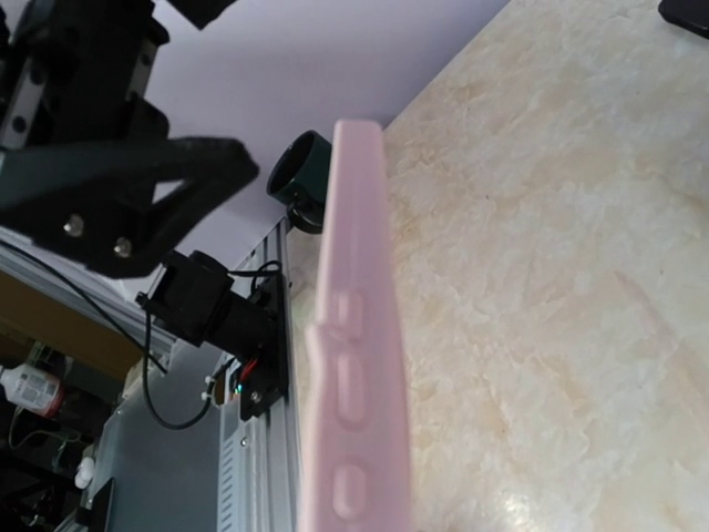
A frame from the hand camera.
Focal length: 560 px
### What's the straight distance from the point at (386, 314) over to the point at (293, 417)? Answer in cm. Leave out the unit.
46

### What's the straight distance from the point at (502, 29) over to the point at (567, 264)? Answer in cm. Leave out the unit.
35

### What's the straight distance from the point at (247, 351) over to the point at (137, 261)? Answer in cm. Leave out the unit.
43

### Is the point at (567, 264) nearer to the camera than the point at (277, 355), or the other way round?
point at (567, 264)

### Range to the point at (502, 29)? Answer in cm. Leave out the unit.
59

